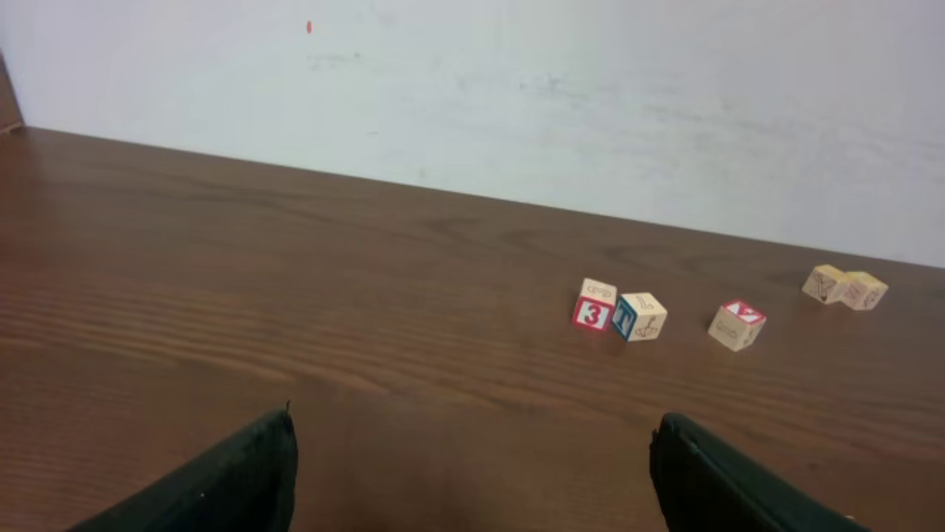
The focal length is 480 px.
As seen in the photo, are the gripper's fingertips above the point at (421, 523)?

yes

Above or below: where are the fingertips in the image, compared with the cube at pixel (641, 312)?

below

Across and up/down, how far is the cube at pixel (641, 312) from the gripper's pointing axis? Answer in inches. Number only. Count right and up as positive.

(+5.3, -5.2)

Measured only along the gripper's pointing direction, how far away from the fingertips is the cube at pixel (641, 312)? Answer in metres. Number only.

0.261

